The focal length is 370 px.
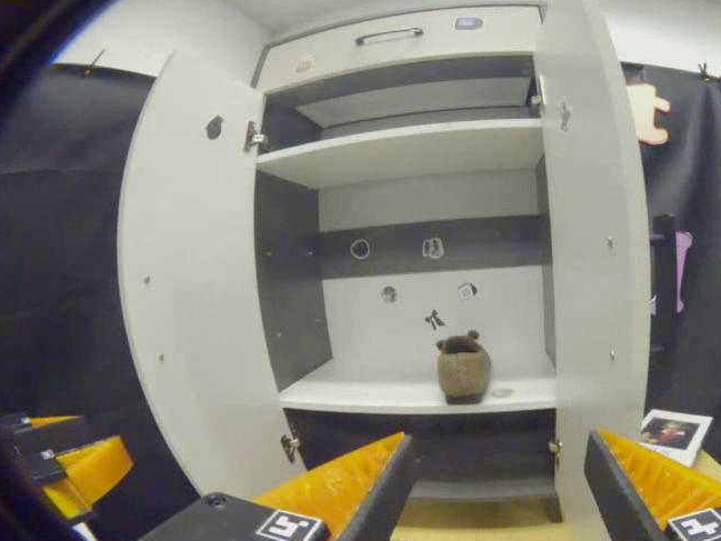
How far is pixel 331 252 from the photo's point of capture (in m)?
0.835

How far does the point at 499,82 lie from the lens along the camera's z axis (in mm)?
549

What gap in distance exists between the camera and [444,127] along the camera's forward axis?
46.4 cm

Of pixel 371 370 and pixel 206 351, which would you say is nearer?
pixel 206 351

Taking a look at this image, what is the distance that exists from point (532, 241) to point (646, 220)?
54.5 centimetres

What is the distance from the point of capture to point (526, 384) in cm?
49.2

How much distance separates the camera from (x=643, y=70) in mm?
759

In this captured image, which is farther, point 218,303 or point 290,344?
point 290,344

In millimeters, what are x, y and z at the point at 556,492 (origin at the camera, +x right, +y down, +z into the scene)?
(272, 403, 393)

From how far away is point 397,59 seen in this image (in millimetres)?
484

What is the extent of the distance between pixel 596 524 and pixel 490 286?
22.56 inches

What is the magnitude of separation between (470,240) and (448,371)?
37.3 cm

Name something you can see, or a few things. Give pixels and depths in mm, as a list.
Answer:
- photo card [671,433]: 464 mm

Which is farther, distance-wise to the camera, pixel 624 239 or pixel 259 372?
pixel 259 372

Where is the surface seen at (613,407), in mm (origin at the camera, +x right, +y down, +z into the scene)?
(191, 125, 207)

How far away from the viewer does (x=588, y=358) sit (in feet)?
0.907

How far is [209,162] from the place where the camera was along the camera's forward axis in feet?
1.493

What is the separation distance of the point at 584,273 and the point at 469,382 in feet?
0.836
